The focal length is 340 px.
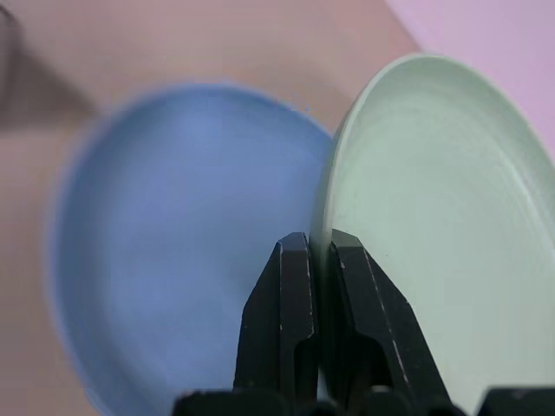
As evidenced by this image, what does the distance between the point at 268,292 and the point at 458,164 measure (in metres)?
0.145

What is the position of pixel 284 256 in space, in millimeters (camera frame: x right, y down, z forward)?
(3, 11, 78)

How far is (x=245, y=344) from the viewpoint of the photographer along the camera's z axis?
0.203 ft

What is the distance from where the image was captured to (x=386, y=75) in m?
0.130

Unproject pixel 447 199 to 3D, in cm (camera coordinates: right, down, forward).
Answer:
(8.4, -0.4, 16.5)

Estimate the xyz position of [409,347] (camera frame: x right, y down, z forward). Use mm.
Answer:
(24, 25, 61)

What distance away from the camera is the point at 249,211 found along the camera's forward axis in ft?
0.618

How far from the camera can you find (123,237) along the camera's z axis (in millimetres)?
146

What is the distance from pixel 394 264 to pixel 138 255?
10.6 centimetres

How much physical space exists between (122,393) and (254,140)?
0.146 m

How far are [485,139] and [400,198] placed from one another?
0.263 ft

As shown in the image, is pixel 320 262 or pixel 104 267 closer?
pixel 320 262

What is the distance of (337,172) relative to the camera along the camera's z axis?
92mm

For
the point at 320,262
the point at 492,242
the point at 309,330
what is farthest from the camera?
the point at 492,242

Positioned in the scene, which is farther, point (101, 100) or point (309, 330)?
point (101, 100)

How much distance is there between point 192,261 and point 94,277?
43 millimetres

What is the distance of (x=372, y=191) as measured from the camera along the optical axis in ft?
0.436

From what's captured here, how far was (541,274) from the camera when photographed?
19.4cm

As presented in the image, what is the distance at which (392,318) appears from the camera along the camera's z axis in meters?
0.065

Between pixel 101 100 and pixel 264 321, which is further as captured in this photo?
pixel 101 100

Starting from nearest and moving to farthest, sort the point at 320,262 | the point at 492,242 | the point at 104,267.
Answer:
1. the point at 320,262
2. the point at 104,267
3. the point at 492,242

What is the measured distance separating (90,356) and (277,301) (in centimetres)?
8.8

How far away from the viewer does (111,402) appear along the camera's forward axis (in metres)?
0.115
